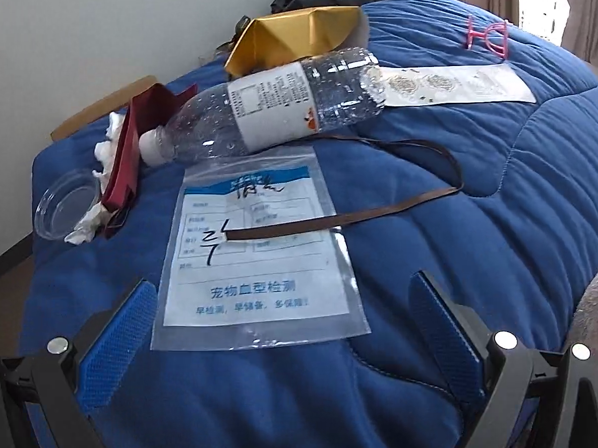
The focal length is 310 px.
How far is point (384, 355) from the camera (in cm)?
12.6
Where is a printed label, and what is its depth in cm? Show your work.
Pixel: (258, 255)
Edges: (174, 255), (334, 240)
Span in the image = sqrt((334 - 174)**2 + (255 - 240)**2) = 161 px
Physical span ~ 9.0 cm
Distance from the camera = focal length * physical span / span in the image = 310 * 9.0 / 161 = 17.3 cm
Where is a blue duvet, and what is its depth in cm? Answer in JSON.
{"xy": [515, 178], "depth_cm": 19.1}
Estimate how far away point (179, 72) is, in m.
1.090
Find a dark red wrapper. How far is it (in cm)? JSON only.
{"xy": [132, 138], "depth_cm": 22.4}
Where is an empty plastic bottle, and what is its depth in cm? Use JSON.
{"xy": [275, 108], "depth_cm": 22.1}
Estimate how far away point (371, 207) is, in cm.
18.4
